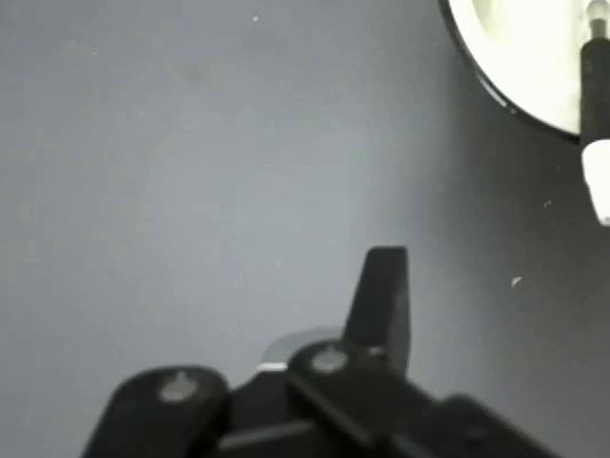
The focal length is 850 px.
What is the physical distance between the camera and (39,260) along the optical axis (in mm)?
318

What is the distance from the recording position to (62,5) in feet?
0.988

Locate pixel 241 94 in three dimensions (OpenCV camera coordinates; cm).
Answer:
(-2.1, -4.6, 29.6)

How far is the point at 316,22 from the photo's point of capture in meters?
0.287

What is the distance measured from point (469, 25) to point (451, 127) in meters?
0.089

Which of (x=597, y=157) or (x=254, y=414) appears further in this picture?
(x=597, y=157)

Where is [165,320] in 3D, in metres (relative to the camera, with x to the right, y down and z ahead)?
(-0.047, 0.031, 0.314)

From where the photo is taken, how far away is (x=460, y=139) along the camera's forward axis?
0.937ft

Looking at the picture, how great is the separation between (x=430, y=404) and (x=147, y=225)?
0.728 ft

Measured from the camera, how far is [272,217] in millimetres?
302

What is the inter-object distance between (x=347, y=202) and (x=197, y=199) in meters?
0.051

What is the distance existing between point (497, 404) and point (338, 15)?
0.148 meters

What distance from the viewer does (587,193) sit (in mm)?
282

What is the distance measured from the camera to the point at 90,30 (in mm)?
301

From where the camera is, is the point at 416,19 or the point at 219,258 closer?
the point at 416,19

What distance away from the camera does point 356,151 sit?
29.3 cm

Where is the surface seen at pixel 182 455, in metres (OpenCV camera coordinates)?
(-0.013, 0.025, 0.101)

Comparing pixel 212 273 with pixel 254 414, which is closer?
pixel 254 414

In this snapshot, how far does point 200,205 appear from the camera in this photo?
30.5 centimetres

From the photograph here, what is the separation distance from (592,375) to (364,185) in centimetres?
10.6

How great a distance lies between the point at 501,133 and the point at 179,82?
0.362ft

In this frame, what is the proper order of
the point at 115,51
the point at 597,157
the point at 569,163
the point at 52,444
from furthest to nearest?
the point at 52,444 → the point at 115,51 → the point at 569,163 → the point at 597,157

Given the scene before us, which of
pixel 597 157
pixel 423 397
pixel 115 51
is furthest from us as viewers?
pixel 115 51
